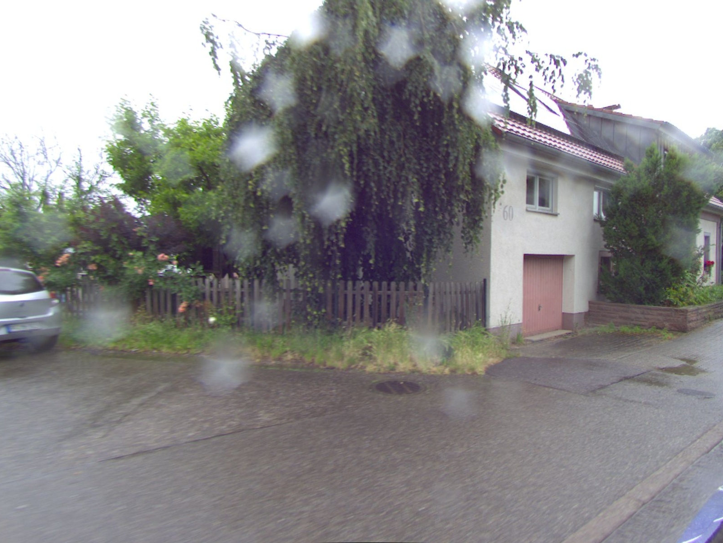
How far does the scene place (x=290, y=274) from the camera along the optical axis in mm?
8985

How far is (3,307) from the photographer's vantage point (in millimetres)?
7291

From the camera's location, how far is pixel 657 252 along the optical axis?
10780 mm

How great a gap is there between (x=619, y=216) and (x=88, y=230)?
1238 cm

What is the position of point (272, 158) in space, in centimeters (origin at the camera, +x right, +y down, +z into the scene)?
(-123, -149, 619)

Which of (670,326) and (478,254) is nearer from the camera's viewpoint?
(478,254)

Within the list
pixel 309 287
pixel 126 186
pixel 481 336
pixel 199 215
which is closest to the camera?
pixel 481 336

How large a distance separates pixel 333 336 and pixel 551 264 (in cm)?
618

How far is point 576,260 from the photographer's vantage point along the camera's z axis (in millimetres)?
11465

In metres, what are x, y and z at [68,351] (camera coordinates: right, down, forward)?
(-5.05, 1.33, 7.88)

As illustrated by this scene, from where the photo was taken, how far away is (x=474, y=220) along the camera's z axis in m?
7.58

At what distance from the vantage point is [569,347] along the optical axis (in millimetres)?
8622

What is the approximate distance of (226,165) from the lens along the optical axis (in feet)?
25.6

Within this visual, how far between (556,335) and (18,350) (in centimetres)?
1087

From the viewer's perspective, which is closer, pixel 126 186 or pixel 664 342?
pixel 664 342

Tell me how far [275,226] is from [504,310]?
4.98 metres

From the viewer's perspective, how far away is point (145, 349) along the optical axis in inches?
319

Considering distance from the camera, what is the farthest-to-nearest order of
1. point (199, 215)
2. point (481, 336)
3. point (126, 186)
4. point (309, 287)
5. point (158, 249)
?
point (126, 186) > point (199, 215) > point (158, 249) > point (309, 287) > point (481, 336)

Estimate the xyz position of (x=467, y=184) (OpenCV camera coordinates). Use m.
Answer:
(1.61, -1.27, 6.80)

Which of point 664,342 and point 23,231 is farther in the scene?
point 23,231

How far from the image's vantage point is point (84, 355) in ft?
24.7

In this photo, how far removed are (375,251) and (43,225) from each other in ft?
24.2

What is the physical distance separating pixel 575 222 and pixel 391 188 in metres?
6.52
